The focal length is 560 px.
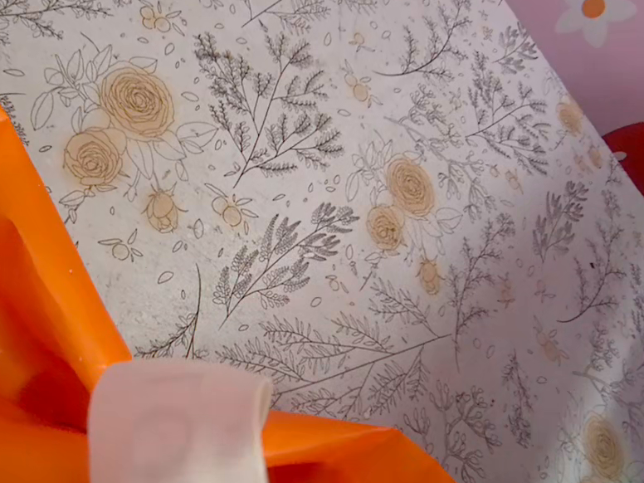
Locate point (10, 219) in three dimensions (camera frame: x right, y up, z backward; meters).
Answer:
(-0.087, 0.006, -0.142)

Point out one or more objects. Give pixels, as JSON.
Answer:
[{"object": "cream printed ribbon", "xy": [173, 467]}]

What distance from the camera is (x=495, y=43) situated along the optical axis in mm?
499

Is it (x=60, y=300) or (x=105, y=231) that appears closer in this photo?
(x=60, y=300)

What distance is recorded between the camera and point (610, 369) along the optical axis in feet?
1.437

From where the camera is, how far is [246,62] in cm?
32.3

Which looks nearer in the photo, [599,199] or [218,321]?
[218,321]

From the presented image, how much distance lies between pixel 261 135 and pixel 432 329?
14.6 centimetres

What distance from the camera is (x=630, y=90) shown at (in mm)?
582

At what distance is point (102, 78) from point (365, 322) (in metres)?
0.184

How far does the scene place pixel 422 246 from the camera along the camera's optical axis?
36.2 centimetres

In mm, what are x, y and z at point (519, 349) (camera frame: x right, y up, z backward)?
(121, -65, -385)

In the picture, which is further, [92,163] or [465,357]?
[465,357]

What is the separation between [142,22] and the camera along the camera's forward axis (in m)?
0.287

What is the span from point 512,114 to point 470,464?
264mm

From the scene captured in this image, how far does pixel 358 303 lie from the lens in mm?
315

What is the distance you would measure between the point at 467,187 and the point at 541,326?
99mm

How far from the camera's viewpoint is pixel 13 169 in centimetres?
14.8
